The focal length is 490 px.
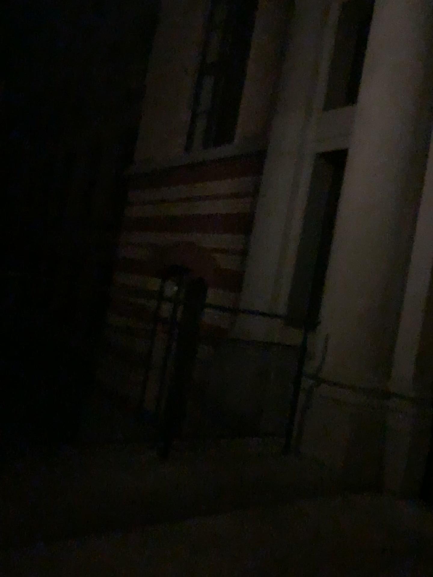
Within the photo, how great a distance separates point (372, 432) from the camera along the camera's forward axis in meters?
3.61

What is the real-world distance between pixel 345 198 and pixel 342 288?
0.73 metres

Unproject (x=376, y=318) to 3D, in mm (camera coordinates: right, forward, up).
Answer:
(1235, 3734, -273)

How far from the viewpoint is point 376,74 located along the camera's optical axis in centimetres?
389

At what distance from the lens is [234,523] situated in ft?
8.67

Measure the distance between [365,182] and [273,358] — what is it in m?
1.56

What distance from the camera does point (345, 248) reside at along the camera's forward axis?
3.90 m

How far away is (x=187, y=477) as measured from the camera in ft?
9.29

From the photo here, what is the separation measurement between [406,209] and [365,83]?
1.09 m

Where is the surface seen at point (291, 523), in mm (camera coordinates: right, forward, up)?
(427, 2762, -1367)

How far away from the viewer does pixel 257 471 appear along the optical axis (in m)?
3.17

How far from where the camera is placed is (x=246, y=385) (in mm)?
3445

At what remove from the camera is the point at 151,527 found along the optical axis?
2.44 m

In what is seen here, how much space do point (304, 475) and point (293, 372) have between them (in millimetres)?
759

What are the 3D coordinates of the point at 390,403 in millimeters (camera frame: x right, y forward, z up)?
(1297, 3617, -902)

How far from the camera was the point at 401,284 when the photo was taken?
3861mm
